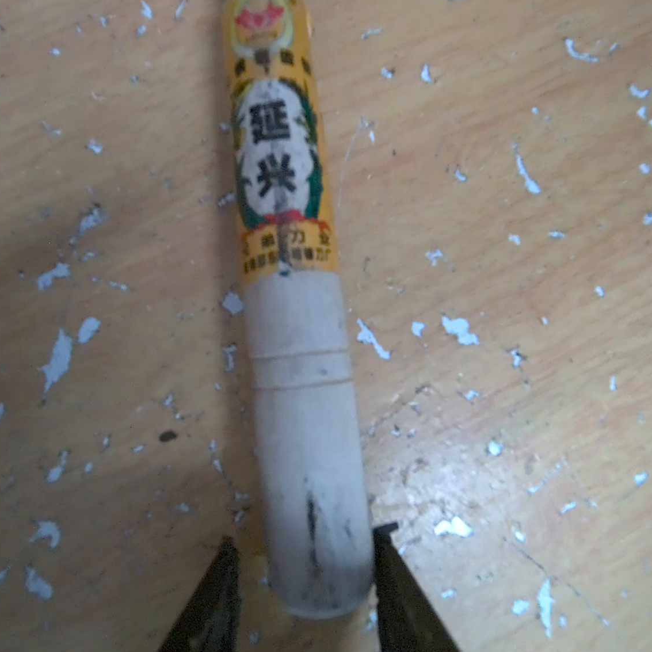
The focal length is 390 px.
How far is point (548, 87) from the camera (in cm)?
10.9
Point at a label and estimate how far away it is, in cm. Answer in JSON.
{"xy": [284, 205], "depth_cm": 8.3}
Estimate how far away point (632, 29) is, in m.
0.111
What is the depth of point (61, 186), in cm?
9.8
